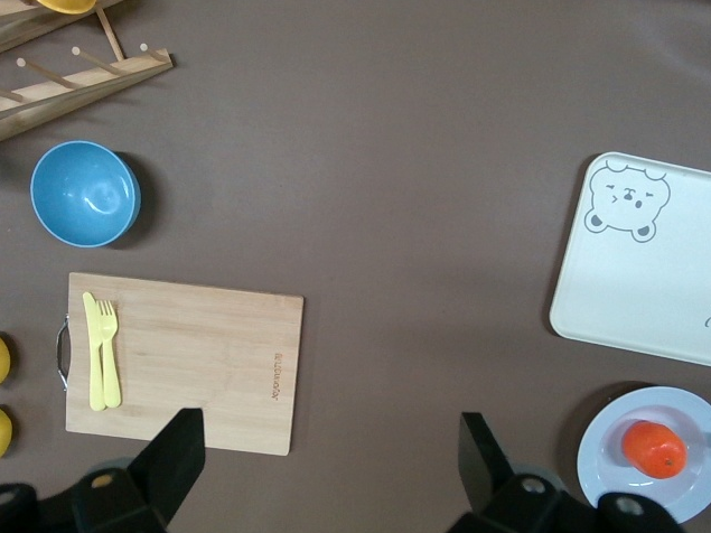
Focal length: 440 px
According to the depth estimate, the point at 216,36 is 58.1 cm from the camera.
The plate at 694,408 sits 61.8 cm from the camera.
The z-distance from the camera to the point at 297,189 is 60.4 cm.
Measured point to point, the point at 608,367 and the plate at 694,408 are 13.2 cm apart.
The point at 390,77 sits 58.6 cm from the camera.
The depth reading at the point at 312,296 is 62.0 cm.
